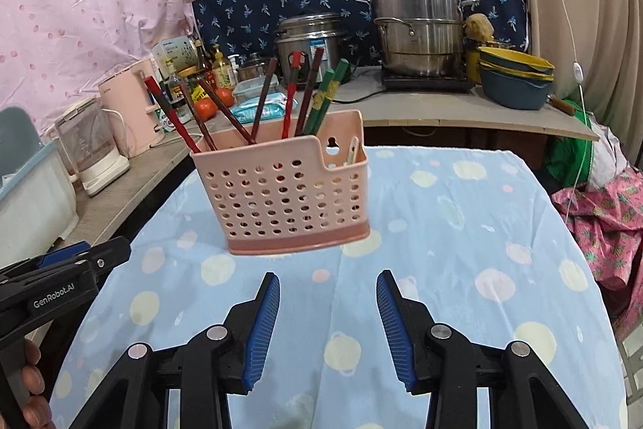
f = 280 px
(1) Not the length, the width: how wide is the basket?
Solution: 17.8 centimeters
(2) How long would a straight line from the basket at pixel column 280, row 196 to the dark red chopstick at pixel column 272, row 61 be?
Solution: 15.2 centimeters
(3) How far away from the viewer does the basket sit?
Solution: 29.1 centimeters
